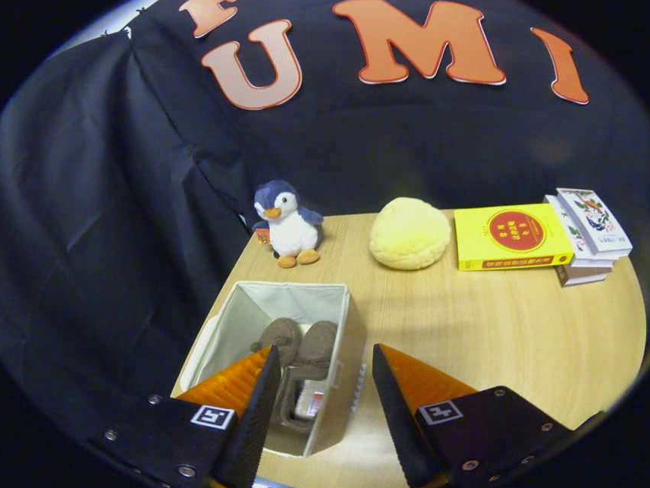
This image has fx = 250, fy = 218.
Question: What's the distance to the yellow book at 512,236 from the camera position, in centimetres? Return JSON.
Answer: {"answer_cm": 41.9}

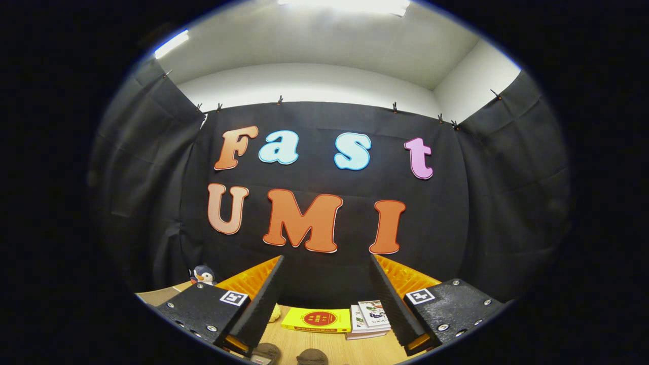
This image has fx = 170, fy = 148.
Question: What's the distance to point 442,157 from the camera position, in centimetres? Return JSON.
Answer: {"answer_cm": 85.7}

